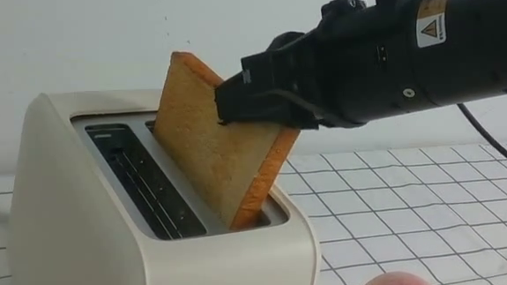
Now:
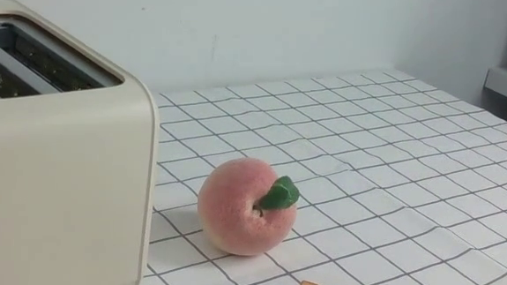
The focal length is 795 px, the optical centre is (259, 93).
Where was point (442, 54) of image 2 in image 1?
out of view
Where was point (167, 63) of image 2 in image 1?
hidden
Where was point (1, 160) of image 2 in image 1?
out of view
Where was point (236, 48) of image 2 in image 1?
hidden
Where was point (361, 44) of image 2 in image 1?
out of view
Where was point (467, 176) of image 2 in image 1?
out of view
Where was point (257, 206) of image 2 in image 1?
out of view
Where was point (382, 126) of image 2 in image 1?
out of view
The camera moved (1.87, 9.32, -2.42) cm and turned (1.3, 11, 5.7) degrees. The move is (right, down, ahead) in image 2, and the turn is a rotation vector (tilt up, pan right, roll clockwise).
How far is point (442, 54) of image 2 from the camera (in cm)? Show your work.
In image 1: out of view, so can't triangulate
Depth ≈ 126.2 cm
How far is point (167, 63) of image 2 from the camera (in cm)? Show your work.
In image 1: hidden, so can't triangulate
Depth ≈ 94.6 cm
